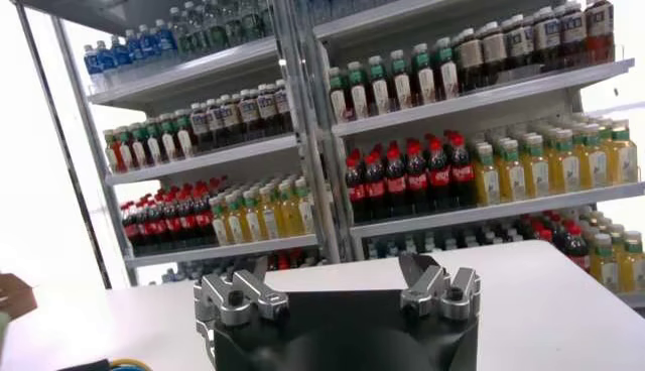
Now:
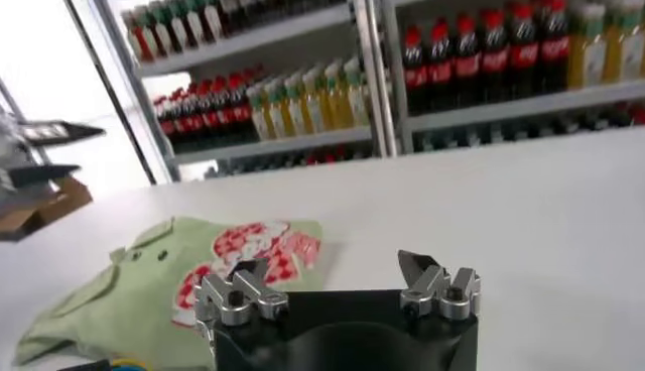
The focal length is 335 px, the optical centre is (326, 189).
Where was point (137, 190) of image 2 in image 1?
[89, 294]
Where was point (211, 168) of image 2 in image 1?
[170, 271]
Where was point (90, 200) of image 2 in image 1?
[35, 306]
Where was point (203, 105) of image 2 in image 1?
[167, 210]
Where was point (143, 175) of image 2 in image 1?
[99, 278]
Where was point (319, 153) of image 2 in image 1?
[275, 257]
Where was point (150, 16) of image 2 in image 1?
[129, 134]
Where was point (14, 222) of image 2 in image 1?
out of view
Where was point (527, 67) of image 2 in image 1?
[443, 187]
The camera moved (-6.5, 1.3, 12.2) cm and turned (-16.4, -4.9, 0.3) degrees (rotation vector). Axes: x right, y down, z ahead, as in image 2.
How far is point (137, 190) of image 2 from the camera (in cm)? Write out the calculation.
Same point in image 1: (89, 294)
Lens distortion: small
Without the rotation = (89, 294) rotated by (16.4, 4.9, -0.3) degrees = (139, 193)
Disparity in y = 193 − 190 = 3 px, too small to triangulate
Depth by eye ≈ 82.4 cm
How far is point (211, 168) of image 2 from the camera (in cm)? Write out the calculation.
Same point in image 1: (170, 271)
Lens distortion: small
Without the rotation = (170, 271) rotated by (16.4, 4.9, -0.3) degrees = (208, 173)
Disparity in y = 173 − 168 = 5 px, too small to triangulate
Depth by eye ≈ 155.4 cm
